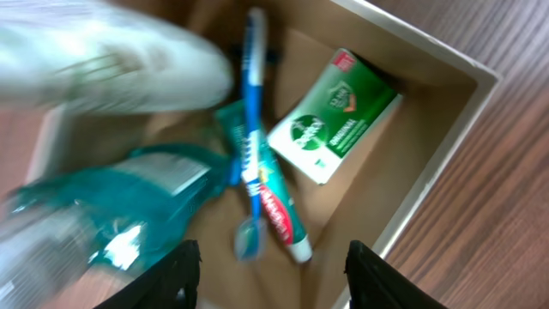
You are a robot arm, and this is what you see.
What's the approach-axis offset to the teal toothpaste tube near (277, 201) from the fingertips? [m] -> 0.110
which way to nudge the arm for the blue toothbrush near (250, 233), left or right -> left
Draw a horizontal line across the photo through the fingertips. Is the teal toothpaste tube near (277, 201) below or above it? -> above
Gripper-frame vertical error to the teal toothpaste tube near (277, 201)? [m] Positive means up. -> -0.056
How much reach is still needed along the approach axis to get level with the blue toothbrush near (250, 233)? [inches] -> 4.3
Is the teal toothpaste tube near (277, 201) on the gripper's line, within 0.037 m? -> no
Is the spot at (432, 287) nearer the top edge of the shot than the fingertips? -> no
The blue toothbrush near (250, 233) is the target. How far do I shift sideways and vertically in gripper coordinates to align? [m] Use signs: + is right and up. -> (-0.020, -0.088)
